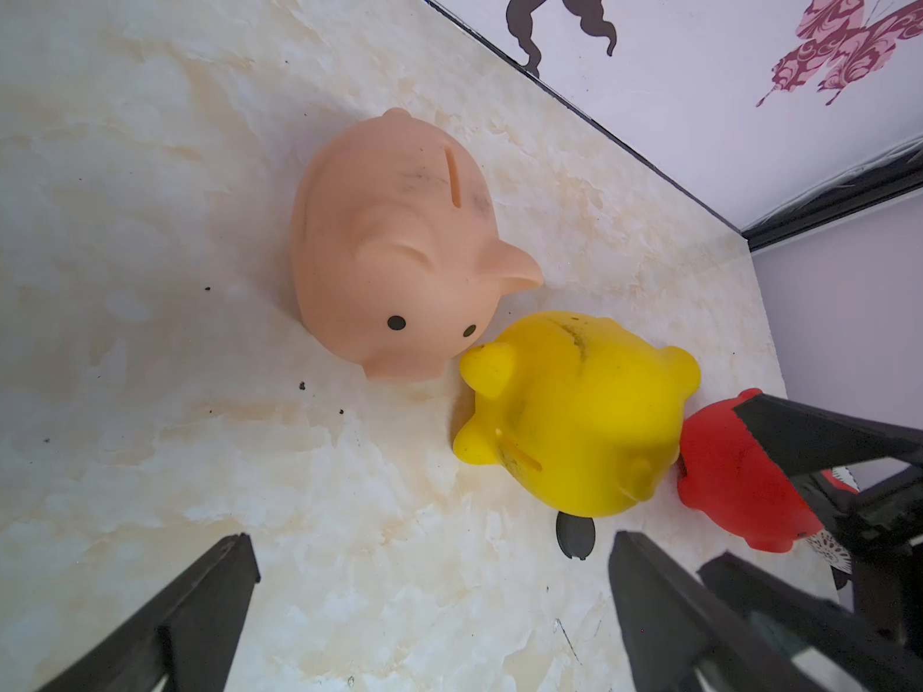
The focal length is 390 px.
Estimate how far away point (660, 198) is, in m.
0.53
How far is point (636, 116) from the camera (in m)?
0.52
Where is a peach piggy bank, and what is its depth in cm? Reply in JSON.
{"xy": [407, 269], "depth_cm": 14.7}
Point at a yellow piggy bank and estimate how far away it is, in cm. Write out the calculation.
Position in the image: (583, 396)
Opposite edges: (461, 362), (677, 454)
Size in the image = sqrt((677 - 461)**2 + (454 - 362)**2) = 235 px
True size ~ 11.7 cm
Distance from the camera = focal length * true size / size in the image = 390 * 11.7 / 235 = 19.4 cm
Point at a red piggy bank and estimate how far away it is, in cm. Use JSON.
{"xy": [731, 484], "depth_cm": 32.7}
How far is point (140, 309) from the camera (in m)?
0.18
